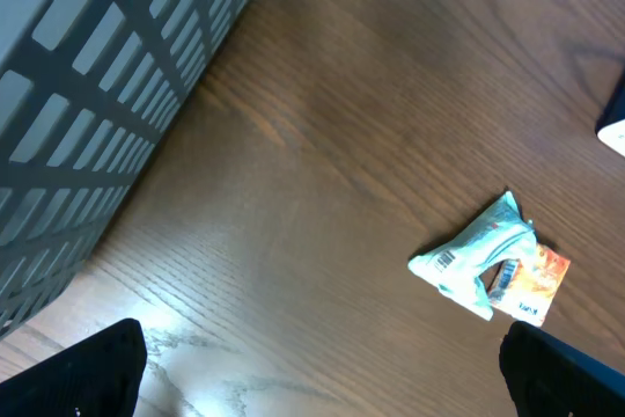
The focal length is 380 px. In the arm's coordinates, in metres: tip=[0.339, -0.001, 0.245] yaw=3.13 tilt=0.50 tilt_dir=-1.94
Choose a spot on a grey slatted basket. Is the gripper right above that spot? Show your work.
Grey slatted basket: at (54, 138)
Where the gripper would land: (267, 247)
Gap right in the picture ≈ -0.093 m
Gap up in the picture ≈ 0.061 m
Picture right, in the arm's axes = (cos(yaw), sin(yaw)) = (cos(3.13), sin(3.13)) = (-1.000, 0.012)
Picture up, in the arm's axes = (-sin(yaw), cos(yaw)) = (-0.012, -1.000)
Move = gap right × picture right + gap up × picture up = -0.093 × (-1.000, 0.012) + 0.061 × (-0.012, -1.000) = (0.092, -0.062) m
New position = tip + move = (0.339, -0.001) + (0.092, -0.062) = (0.431, -0.063) m
Length of the move = √(0.092² + (-0.062)²) = 0.111 m
Lined up (within 0.02 m)? 0.111 ≥ 0.02, so no
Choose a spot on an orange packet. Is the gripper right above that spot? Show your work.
Orange packet: at (524, 284)
Where the gripper would land: (267, 247)
Gap right in the picture ≈ 0.245 m
Gap up in the picture ≈ -0.034 m
Picture right, in the arm's axes = (cos(yaw), sin(yaw)) = (cos(3.13), sin(3.13)) = (-1.000, 0.012)
Picture up, in the arm's axes = (-sin(yaw), cos(yaw)) = (-0.012, -1.000)
Move = gap right × picture right + gap up × picture up = 0.245 × (-1.000, 0.012) + (-0.034) × (-0.012, -1.000) = (-0.245, 0.037) m
New position = tip + move = (0.339, -0.001) + (-0.245, 0.037) = (0.094, 0.036) m
Length of the move = √((-0.245)² + 0.037²) = 0.248 m
Lined up (within 0.02 m)? 0.248 ≥ 0.02, so no
